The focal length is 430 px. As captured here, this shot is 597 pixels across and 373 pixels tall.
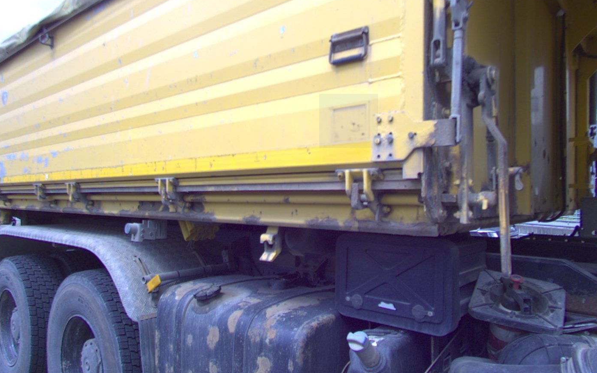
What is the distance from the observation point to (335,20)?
1301 millimetres

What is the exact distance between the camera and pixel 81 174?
8.00ft

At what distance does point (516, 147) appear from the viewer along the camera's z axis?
4.03 ft

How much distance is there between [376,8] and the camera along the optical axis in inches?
48.2

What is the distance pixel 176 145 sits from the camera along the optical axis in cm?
193

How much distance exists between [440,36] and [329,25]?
1.21 feet

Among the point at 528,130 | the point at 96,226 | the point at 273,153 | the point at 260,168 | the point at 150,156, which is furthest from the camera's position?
the point at 96,226

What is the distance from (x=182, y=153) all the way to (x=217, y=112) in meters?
0.24

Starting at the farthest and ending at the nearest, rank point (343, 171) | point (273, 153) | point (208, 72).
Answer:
point (273, 153)
point (208, 72)
point (343, 171)

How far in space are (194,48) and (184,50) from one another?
0.15ft

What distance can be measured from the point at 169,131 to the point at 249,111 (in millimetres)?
563

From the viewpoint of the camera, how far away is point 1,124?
319cm

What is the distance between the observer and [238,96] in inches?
61.9

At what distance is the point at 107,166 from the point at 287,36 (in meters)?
1.18

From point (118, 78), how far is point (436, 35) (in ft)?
4.67

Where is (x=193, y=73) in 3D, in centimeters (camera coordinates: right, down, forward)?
(-40, -41, 161)

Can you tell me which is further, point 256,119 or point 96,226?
point 96,226

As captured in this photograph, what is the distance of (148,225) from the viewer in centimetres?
268

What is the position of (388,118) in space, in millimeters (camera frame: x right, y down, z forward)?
(243, -180, 1177)

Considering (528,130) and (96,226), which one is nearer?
(528,130)

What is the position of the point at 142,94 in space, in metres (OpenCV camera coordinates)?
(-0.61, -0.35, 1.66)

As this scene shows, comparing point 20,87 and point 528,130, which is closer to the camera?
point 528,130

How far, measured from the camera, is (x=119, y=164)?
204cm
